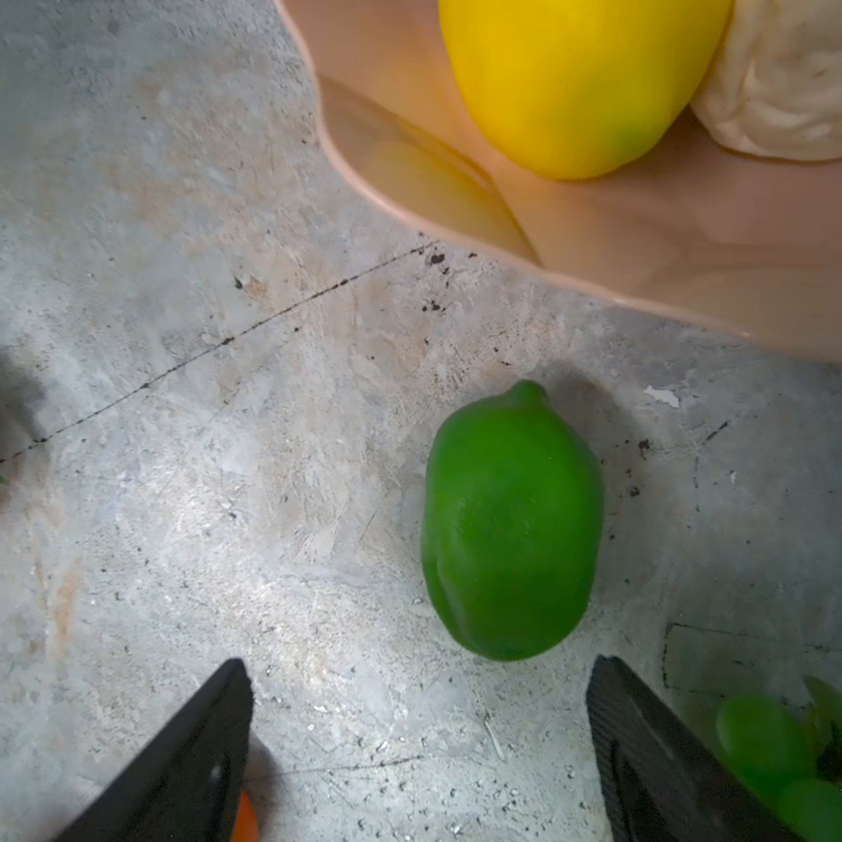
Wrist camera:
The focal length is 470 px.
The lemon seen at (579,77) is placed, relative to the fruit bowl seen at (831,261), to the left in this shot.
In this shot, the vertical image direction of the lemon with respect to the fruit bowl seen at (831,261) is up.
